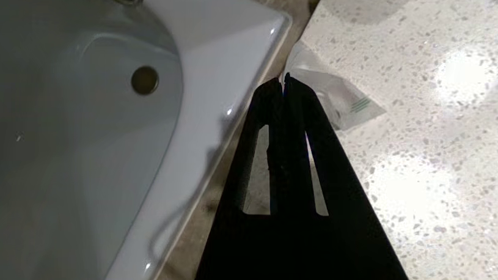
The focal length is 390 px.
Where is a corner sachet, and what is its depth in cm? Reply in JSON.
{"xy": [347, 100], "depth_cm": 30.6}
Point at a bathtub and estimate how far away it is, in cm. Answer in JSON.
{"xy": [12, 131], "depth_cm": 108.5}
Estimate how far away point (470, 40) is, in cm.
32.0
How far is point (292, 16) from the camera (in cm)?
63.0
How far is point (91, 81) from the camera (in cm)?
108.8
